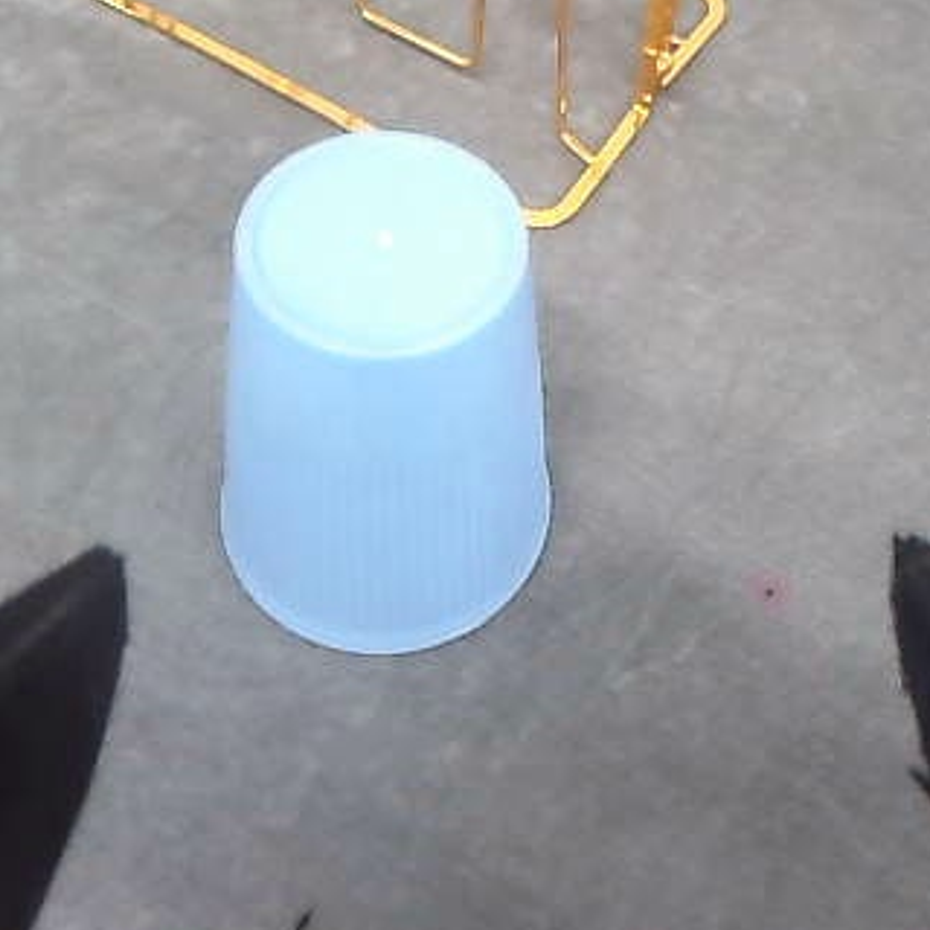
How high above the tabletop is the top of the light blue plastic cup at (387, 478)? ~0.108m
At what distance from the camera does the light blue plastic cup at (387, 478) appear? ~0.261m
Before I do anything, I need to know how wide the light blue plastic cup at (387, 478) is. ~0.066m
